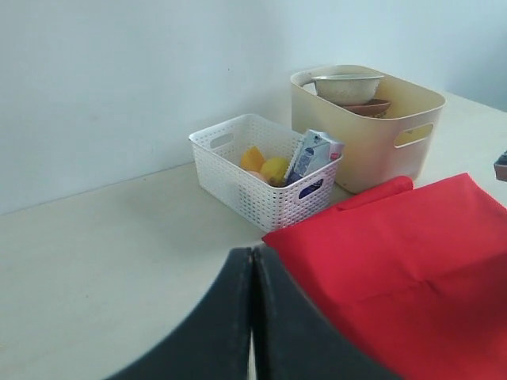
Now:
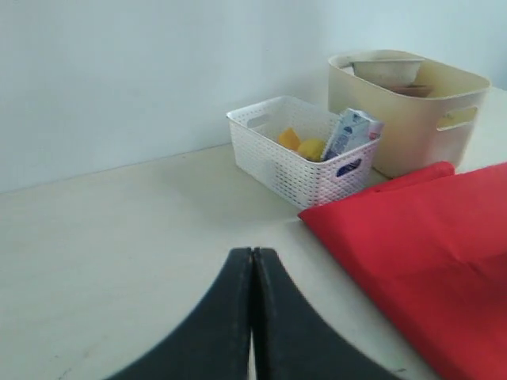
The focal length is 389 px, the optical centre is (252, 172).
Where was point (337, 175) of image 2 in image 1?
[299, 197]
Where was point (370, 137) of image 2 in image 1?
[331, 157]
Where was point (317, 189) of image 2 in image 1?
[280, 212]
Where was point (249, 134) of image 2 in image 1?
[212, 157]
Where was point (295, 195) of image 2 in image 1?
[258, 217]
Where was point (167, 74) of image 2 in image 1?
[126, 97]
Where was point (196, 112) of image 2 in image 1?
[158, 132]
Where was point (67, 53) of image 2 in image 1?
[17, 80]
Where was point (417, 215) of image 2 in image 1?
[377, 234]
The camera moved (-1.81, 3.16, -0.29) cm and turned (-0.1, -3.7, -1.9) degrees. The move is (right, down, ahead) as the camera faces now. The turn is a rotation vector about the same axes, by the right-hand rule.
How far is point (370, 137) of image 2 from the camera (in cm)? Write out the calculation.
In image 1: (331, 157)
Lens distortion: small
Corrected for the turn = (331, 157) rotated by (0.1, 3.7, 1.9) degrees = (358, 159)
Shift in y = 159 - 137 = 22 px
Pixels from centre = 159 - 172 = -13 px
Depth = (focal length × move down - pixels from centre × move ahead) / shift = (389 × 3.16 - (-13) × (-0.29)) / 22 = (1229.24 - 3.77) / 22 = 1225.47 / 22 = 55.7 cm
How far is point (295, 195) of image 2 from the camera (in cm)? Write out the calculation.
In image 1: (258, 217)
Lens distortion: small
Corrected for the turn = (258, 217) rotated by (0.1, 3.7, 1.9) degrees = (282, 217)
Shift in y = 217 - 195 = 22 px
Pixels from centre = 217 - 172 = 45 px
Depth = (focal length × move down - pixels from centre × move ahead) / shift = (389 × 3.16 - 45 × (-0.29)) / 22 = (1229.24 - (-13.05)) / 22 = 1242.29 / 22 = 56.5 cm
